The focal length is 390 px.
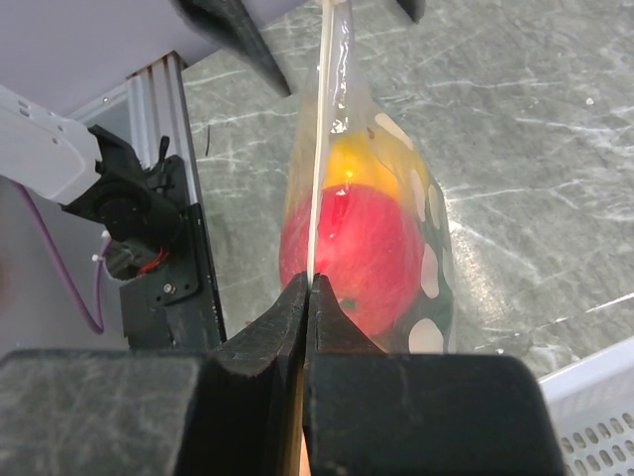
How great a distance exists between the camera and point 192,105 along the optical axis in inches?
22.01

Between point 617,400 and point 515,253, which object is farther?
point 515,253

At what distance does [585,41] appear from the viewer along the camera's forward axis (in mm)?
396

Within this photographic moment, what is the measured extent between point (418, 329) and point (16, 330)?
0.574 metres

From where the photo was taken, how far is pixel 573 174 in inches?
14.12

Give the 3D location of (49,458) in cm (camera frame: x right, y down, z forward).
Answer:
(-2.1, 1.7, 2.9)

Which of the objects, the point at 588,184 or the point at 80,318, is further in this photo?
the point at 80,318

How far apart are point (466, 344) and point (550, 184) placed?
0.554 ft

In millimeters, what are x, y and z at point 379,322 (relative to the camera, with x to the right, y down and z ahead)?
(26, 40, 181)

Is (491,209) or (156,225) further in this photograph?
(156,225)

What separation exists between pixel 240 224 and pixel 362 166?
29.0 cm

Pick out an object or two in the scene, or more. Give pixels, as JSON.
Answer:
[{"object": "white zip strip", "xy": [320, 150]}]

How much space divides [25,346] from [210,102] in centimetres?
40.9

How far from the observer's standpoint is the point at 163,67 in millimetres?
605

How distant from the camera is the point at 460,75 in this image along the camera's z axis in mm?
431

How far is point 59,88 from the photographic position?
1.988ft

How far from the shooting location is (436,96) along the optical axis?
43.2 cm

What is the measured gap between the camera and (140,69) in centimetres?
61.9
